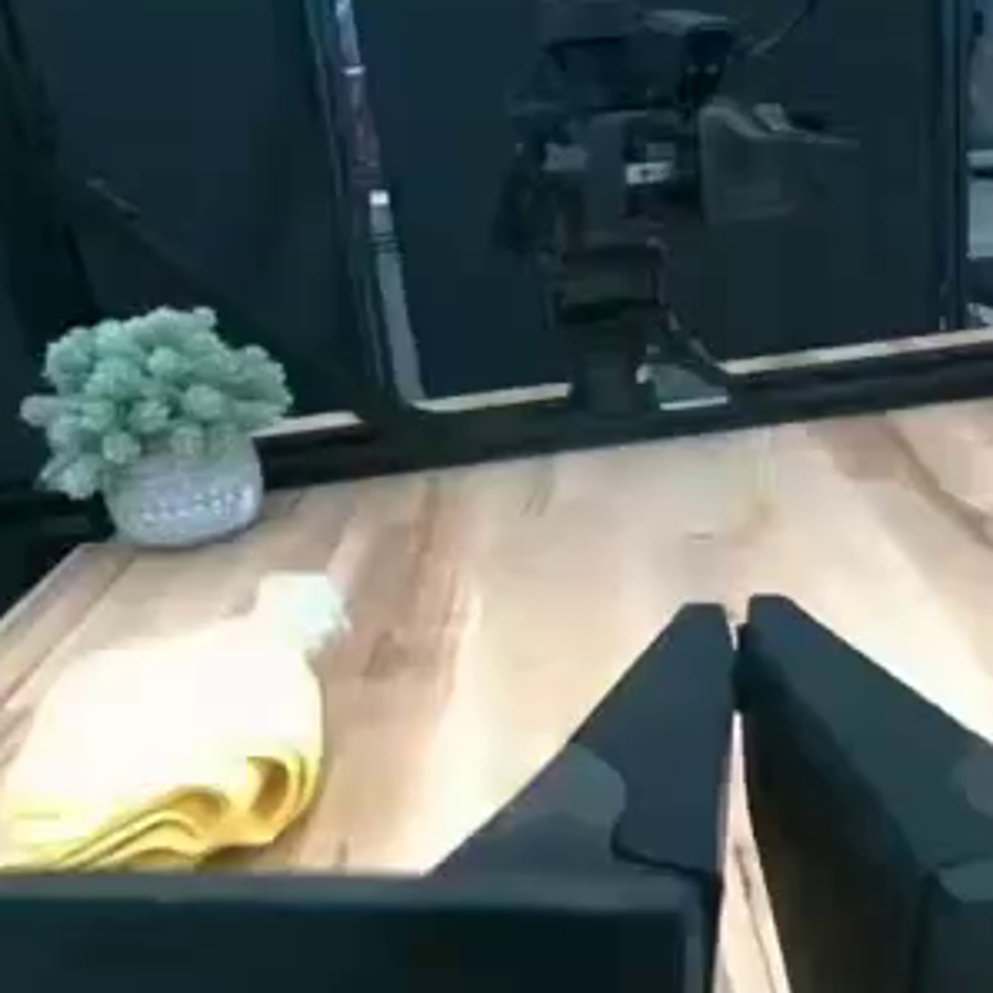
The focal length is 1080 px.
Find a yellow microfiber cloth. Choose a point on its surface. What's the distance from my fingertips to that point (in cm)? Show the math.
Where the fingertips would meet: pixel (728, 640), depth ≈ 10.9 cm
Yellow microfiber cloth: pixel (171, 754), depth ≈ 38.5 cm
Forward = object depth − fingertip depth = 38.5 − 10.9 = 27.6 cm
Right of the fingertips ≈ -17.3 cm
Down from the fingertips ≈ 8.8 cm
Straight-line distance = √(forward² + right² + down²) = √(27.6² + (-17.3)² + 8.8²) = 33.7 cm
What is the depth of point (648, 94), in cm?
61.3
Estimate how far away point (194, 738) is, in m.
0.394
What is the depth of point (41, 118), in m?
0.693
